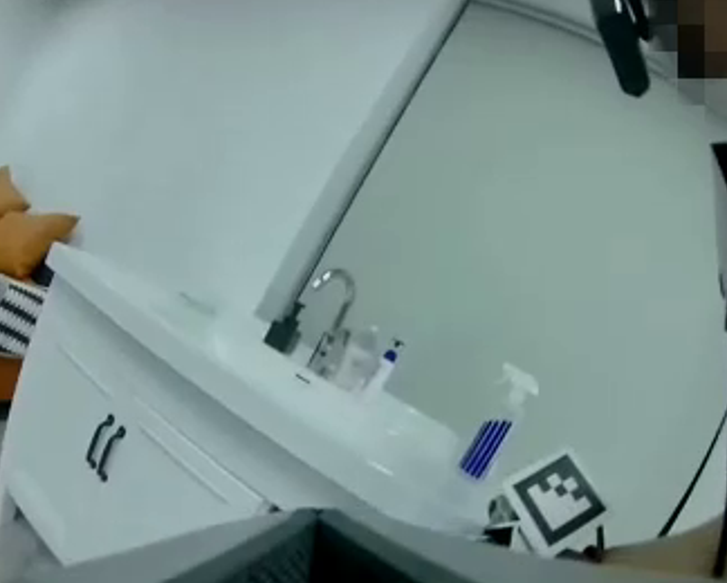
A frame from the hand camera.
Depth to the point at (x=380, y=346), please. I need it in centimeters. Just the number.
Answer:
83.5
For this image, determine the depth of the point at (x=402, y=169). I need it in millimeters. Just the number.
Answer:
1197
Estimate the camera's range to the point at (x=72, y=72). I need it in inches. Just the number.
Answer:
62.0
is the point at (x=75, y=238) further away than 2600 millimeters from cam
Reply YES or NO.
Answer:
NO
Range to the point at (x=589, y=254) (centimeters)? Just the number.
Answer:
102.9
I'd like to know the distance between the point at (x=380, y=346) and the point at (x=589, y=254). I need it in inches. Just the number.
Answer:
30.1
